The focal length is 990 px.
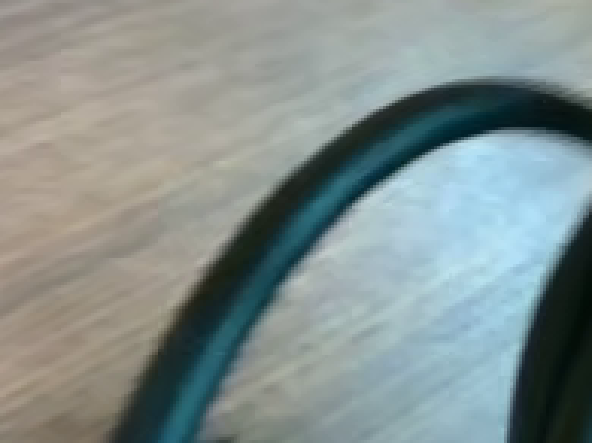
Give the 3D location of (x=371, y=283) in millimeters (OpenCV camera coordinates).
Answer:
(21, 17, 268)

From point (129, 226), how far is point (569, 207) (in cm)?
13.2

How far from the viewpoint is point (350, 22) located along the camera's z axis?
278mm

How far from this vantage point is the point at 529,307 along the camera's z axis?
0.943 ft

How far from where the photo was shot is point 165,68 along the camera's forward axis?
0.839ft

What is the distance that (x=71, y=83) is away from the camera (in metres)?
0.247

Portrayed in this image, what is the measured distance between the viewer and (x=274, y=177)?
0.862 ft

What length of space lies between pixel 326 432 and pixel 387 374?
2.3 cm

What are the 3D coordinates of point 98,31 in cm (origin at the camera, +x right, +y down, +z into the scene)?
(-4.3, -4.3, 25.1)

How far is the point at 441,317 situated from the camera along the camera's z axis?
0.903 ft

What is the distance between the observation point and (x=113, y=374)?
0.786ft

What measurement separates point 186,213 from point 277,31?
0.178ft

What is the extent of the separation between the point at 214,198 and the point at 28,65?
4.9 cm

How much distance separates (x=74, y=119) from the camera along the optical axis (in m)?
0.246

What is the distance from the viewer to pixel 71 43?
24.8 cm

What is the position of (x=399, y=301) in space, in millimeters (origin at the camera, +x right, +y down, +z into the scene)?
(28, 22, 271)
